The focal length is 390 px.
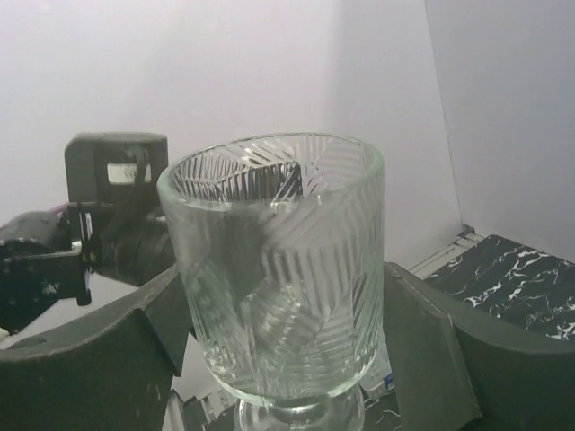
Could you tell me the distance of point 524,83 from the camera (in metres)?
0.637

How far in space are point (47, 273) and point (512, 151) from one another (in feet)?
2.475

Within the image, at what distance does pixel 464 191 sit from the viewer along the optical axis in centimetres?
87.7

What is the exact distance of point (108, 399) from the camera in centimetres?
7.8

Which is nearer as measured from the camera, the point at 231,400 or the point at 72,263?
the point at 72,263

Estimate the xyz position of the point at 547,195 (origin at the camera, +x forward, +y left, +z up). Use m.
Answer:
(0.692, -0.470, 0.036)

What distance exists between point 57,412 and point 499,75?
78.2 cm

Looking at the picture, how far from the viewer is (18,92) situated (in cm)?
52.4

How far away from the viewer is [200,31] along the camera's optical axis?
593 mm

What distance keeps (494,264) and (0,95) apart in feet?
2.846

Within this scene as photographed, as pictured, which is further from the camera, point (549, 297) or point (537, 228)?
point (537, 228)

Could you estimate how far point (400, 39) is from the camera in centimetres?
73.3

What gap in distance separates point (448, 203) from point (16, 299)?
2.809 feet

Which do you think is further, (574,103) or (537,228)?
(537,228)

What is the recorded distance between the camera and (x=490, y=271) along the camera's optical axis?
747mm

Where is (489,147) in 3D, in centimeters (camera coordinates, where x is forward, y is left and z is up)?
(76.0, -39.8, 13.4)

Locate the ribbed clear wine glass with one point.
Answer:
(270, 225)

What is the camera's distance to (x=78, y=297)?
11.01 inches
